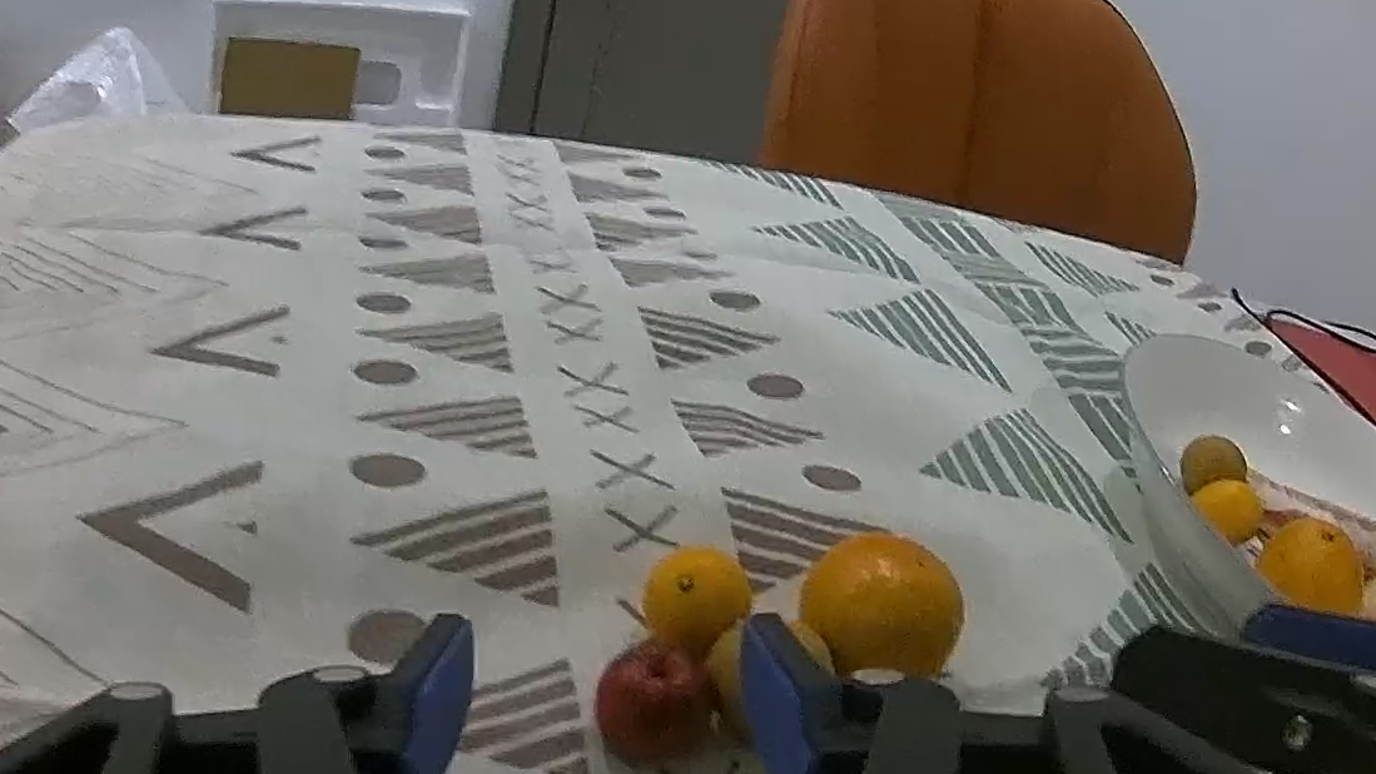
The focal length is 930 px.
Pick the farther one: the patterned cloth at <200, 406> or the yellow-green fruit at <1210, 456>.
The yellow-green fruit is further.
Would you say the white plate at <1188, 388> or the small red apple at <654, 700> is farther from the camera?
I'd go with the white plate.
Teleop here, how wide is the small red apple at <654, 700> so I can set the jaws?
Roughly 23 millimetres.
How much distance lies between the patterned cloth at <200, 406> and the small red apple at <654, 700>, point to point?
Estimated: 148 millimetres.
